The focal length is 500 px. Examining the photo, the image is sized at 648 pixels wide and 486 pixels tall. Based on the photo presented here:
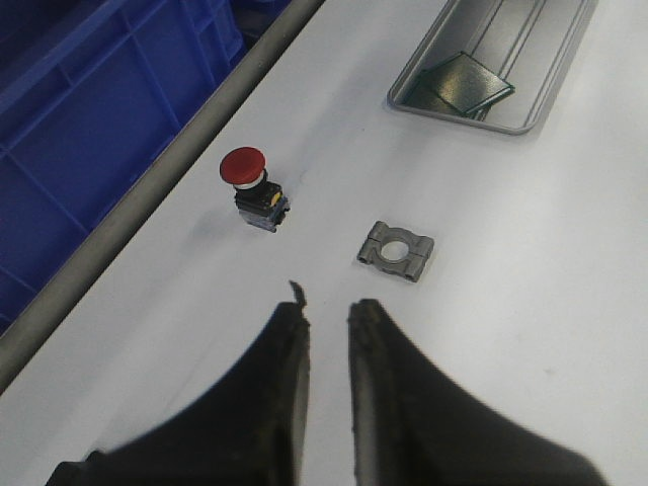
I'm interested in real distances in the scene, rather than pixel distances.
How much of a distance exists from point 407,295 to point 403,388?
0.311 metres

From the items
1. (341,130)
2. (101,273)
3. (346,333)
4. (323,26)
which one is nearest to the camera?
(346,333)

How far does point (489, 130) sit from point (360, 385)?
407mm

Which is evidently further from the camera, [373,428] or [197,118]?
[197,118]

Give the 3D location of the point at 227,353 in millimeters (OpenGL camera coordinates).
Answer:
(-77, -105, -392)

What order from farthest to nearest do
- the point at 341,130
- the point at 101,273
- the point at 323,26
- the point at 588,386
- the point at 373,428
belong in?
the point at 323,26
the point at 341,130
the point at 101,273
the point at 588,386
the point at 373,428

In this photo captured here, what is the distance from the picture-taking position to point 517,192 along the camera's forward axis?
421 mm

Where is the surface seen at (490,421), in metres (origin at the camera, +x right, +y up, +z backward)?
(0.024, -0.029, -0.071)

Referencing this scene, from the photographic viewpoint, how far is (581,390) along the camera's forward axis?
0.325 meters

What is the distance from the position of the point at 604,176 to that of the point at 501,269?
123 mm

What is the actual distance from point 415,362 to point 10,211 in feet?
1.245

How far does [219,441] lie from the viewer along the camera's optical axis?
2.48 inches

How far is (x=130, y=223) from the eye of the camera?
48.1cm

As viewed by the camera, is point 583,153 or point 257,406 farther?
point 583,153

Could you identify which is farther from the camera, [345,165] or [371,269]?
[345,165]

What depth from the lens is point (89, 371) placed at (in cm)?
40.9

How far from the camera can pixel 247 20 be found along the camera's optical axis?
23.06 inches

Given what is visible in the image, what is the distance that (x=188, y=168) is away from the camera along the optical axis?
0.528 meters

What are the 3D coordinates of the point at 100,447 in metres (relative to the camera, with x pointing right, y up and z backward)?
(-0.166, -0.168, -0.371)

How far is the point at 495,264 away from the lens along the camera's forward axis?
0.388 m

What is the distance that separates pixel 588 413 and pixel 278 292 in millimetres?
235

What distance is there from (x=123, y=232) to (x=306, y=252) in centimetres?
18.4

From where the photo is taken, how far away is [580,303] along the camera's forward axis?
1.172ft
